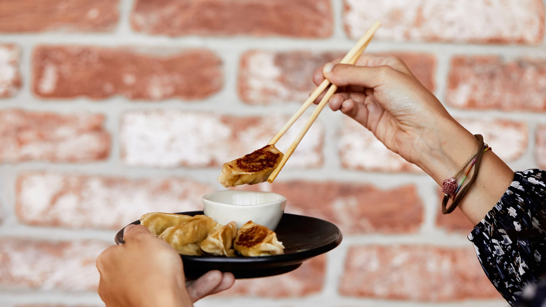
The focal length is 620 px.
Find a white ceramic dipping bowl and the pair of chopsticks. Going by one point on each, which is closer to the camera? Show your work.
White ceramic dipping bowl: pixel (245, 207), depth: about 53.7 cm
Pair of chopsticks: pixel (323, 102), depth: about 63.2 cm
Comparison: 53.7 < 63.2
Answer: white ceramic dipping bowl
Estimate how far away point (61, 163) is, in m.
0.744
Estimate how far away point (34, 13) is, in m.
0.744
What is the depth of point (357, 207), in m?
0.753
